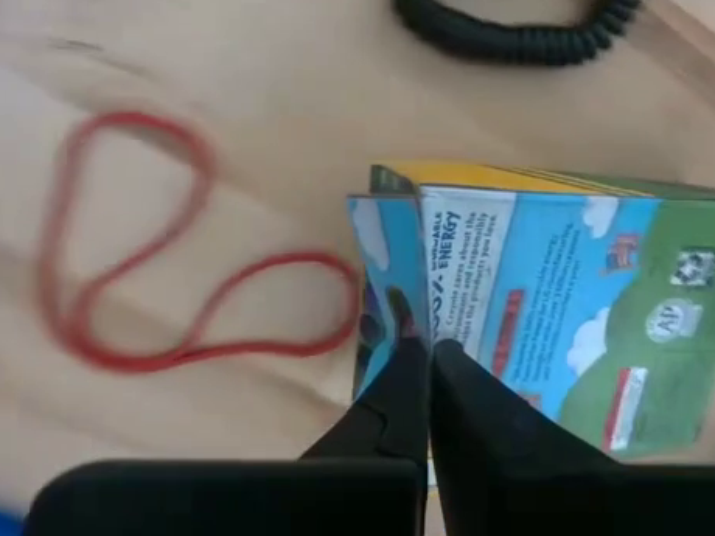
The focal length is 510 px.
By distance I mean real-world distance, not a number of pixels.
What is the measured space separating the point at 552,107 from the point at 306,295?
0.083 m

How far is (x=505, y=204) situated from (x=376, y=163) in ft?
0.130

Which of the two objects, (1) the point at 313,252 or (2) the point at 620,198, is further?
(1) the point at 313,252

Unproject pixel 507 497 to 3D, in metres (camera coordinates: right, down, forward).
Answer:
(0.017, 0.026, 0.055)

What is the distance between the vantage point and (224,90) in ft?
0.406

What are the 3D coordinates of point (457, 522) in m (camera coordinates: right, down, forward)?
(0.016, 0.039, 0.076)

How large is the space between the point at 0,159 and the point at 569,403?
0.153 meters

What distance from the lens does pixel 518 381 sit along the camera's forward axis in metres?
0.120

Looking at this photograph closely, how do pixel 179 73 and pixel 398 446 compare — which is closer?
pixel 398 446

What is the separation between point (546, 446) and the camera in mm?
61

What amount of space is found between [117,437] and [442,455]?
0.116 metres

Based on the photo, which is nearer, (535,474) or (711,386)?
(535,474)

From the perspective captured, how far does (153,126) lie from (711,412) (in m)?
0.198

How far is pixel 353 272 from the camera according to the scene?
14.2 cm

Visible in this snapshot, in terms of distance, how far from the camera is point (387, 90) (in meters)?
0.125

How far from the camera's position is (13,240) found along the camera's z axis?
0.134 meters

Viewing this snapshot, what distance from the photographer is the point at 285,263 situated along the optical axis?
0.459 feet

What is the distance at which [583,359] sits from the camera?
0.398ft

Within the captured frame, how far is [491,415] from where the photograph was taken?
0.229ft

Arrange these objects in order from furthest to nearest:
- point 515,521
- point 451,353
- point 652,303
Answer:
point 652,303 > point 451,353 > point 515,521

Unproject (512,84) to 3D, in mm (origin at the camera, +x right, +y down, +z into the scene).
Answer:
(40, -47, 126)

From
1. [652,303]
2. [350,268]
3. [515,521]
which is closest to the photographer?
[515,521]

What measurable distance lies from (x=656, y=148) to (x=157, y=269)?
0.461ft
